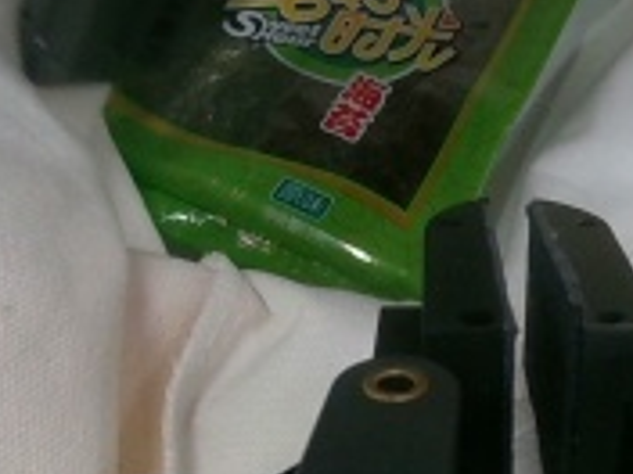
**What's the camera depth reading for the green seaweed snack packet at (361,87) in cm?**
20.1 centimeters

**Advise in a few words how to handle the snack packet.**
Pinch an edge gently, avoiding crushing the contents.

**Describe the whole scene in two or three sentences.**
A shiny green snack packet with a dark central panel and Chinese lettering lies among folds of white fabric. Black gripper jaws reach in from the lower right, close to the packet's bottom edge. Another dark object is partly visible at the top left.

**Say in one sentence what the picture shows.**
The picture shows a green packet of seaweed snack resting on white cloth, with a black gripper in front of it.

